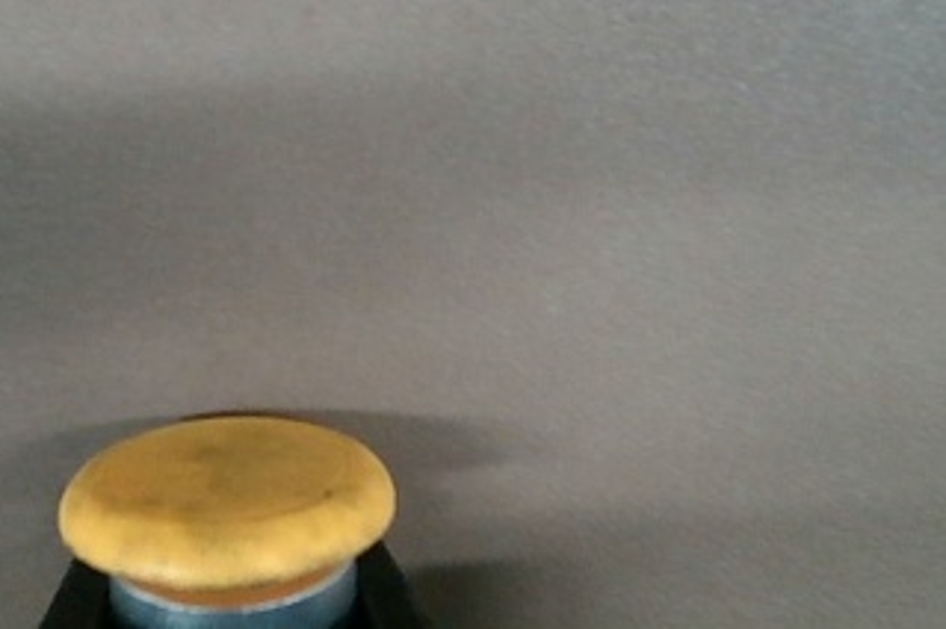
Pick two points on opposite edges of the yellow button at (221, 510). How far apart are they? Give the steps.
Real size ≈ 3.7 cm
Endpoints: (60, 510), (391, 510)
Apparent size = 391 - 60 = 331 px
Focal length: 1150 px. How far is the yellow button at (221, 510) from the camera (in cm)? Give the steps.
Depth = focal length · real size / apparent size = 1150 · 3.7 / 331 = 12.9 cm
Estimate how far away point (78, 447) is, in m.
0.154
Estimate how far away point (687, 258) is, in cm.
14.5
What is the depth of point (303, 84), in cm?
14.5
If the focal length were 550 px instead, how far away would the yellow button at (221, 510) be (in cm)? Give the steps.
Depth = focal length · real size / apparent size = 550 · 3.7 / 331 = 6.1 cm
